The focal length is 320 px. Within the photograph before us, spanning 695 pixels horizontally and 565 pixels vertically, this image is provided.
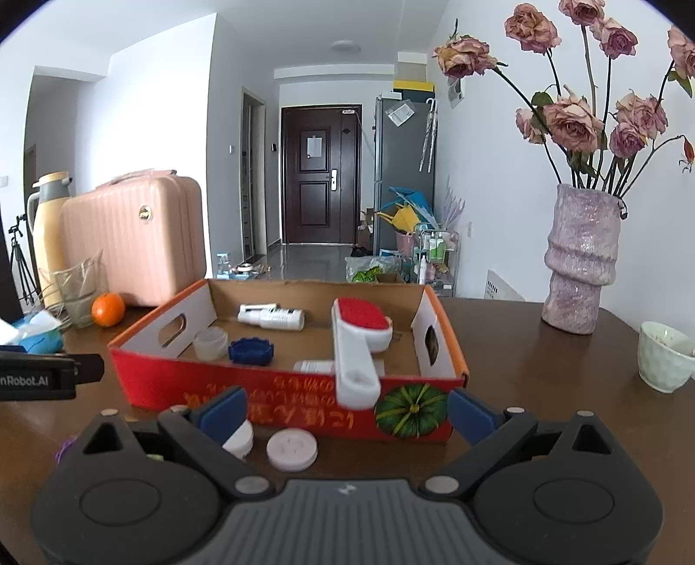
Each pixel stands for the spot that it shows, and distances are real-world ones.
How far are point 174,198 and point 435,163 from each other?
9.082ft

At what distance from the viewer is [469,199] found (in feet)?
5.775

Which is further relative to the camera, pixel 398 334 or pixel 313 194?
pixel 313 194

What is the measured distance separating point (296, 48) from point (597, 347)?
4243 mm

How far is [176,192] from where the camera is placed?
462 millimetres

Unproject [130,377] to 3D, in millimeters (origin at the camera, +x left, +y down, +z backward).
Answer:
(212, 62, -259)

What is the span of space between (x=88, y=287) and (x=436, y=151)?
9.486 ft

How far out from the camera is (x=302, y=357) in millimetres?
393

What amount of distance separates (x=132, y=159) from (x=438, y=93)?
9.614 feet

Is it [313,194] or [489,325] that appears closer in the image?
[489,325]

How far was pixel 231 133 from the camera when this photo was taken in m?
2.759

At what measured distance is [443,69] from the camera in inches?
11.65

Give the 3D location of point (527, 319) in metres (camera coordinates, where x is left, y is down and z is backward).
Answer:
(-0.317, 0.009, -0.509)

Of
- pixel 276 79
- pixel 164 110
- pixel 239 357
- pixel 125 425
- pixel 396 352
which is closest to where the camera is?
pixel 125 425

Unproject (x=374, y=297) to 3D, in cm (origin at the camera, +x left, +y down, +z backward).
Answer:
(-3.6, -2.3, -44.6)

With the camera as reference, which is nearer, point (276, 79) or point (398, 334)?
point (398, 334)

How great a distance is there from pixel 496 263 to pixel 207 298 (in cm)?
129.5

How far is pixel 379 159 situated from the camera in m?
2.750

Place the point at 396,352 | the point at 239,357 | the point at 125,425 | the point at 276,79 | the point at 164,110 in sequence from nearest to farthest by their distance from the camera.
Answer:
the point at 125,425
the point at 239,357
the point at 396,352
the point at 164,110
the point at 276,79

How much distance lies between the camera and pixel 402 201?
2.621 metres

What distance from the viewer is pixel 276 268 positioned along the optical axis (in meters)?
3.660

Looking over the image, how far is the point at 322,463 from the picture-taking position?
23.8 centimetres

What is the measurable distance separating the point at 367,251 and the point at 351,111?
7.119ft
